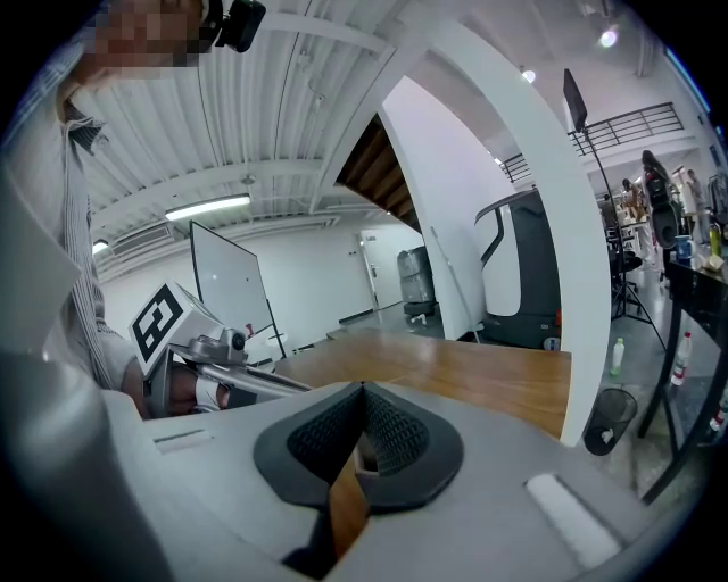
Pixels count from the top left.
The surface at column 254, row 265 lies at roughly 1.8 meters from the camera.
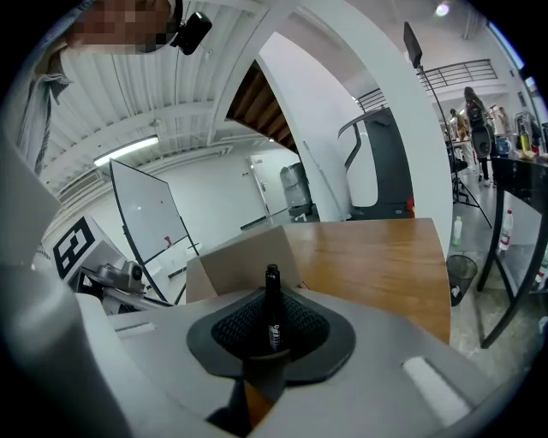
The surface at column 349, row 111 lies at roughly 1.9 meters from the camera.
